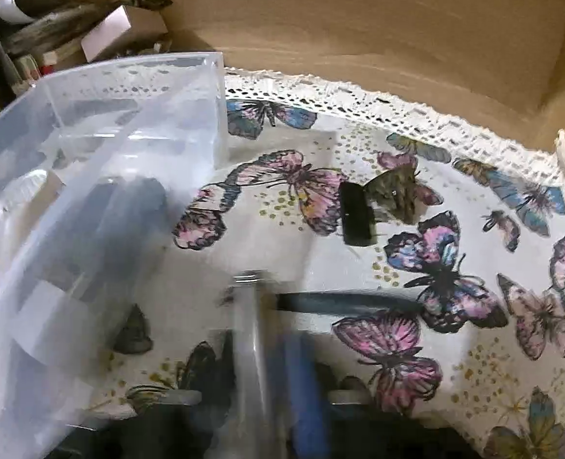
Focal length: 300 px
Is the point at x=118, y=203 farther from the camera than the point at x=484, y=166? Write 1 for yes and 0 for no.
0

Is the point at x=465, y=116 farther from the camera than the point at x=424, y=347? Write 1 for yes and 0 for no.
1

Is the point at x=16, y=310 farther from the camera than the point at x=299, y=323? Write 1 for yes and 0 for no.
0

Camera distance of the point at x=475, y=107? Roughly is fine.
around 10 in

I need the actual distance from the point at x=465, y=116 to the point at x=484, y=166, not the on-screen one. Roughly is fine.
around 4 in

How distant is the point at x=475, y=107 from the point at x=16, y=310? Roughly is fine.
around 15 in

